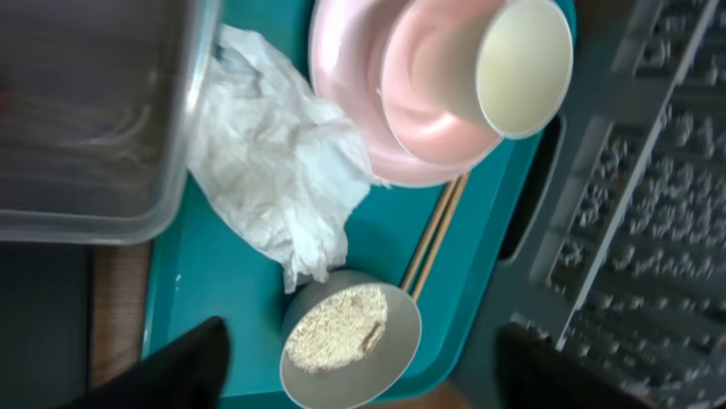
Relative to my fingers, the bowl at pixel (342,387) is on my left.
The side offset from the fingertips to the white cup works out to 72 mm right.
To point right at the white cup, the image-frame shift for the gripper is up.
The remaining forward travel before the fingers are even with the white cup is 146 mm.
The depth of the bowl at pixel (342,387) is 317 mm.
In the wrist camera image, the vertical offset of the bowl at pixel (342,387) from the gripper's pointing line is 209 mm down.
